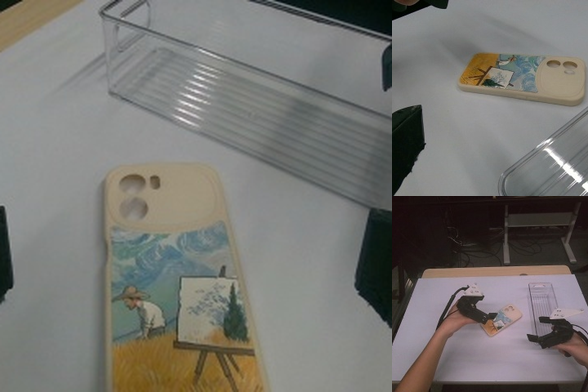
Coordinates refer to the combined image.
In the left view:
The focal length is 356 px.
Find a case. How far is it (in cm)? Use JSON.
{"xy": [174, 276], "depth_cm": 20.5}
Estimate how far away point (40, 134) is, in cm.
28.8
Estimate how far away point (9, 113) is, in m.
0.302
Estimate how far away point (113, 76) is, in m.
0.323
